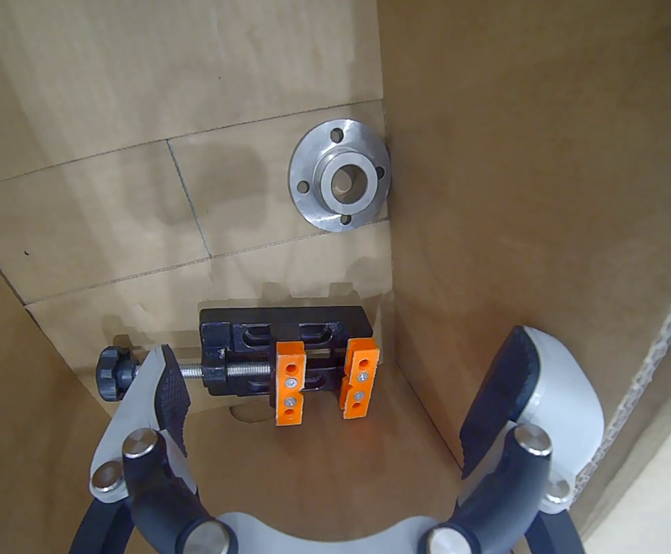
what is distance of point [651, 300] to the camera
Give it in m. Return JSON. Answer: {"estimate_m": 0.068}
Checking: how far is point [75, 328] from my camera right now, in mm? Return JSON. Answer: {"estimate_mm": 180}
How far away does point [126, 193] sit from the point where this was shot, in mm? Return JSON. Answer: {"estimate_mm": 159}
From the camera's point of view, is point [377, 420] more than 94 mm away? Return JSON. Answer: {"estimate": true}
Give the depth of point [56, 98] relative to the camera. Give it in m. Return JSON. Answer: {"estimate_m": 0.137}
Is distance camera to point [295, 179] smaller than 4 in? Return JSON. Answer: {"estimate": false}
